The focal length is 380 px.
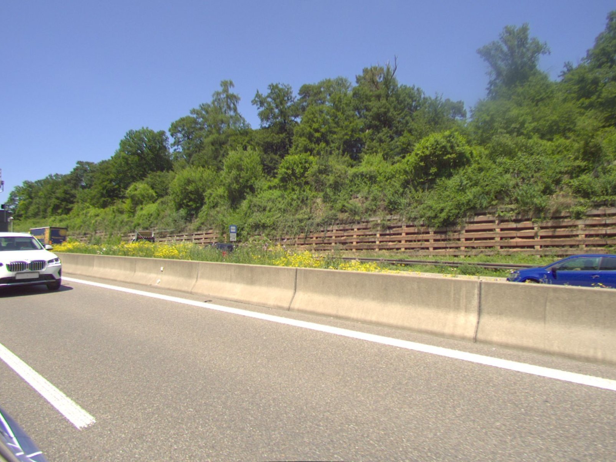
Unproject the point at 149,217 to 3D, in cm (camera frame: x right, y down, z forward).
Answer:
(-2546, -209, 6150)

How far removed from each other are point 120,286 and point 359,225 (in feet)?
82.0

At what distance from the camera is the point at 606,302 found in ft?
14.4

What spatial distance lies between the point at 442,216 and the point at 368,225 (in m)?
6.69

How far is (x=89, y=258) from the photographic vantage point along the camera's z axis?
14.8 metres

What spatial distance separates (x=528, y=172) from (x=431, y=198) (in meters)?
6.93

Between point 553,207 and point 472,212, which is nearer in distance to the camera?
point 553,207

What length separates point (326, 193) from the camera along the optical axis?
37.6 metres

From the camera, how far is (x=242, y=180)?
151 ft

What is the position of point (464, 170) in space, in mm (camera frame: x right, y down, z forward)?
(12020, -4500, 29449)

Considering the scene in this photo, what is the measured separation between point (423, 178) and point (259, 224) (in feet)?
62.4

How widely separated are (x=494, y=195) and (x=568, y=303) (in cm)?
2492

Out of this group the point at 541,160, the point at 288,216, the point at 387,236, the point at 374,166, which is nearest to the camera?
the point at 541,160

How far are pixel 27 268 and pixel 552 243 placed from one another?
1071 inches

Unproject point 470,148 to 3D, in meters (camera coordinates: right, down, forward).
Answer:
(12.28, -6.07, 29.05)

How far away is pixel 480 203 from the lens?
90.4ft

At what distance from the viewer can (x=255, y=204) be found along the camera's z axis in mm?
44854

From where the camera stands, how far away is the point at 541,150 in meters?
26.5

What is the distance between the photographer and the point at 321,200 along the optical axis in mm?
38321

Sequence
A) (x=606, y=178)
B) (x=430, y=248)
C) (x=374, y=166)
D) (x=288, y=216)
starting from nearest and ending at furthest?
(x=606, y=178) → (x=430, y=248) → (x=374, y=166) → (x=288, y=216)

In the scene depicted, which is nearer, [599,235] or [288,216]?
[599,235]

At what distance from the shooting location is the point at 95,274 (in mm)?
13986

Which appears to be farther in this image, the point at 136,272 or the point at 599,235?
the point at 599,235
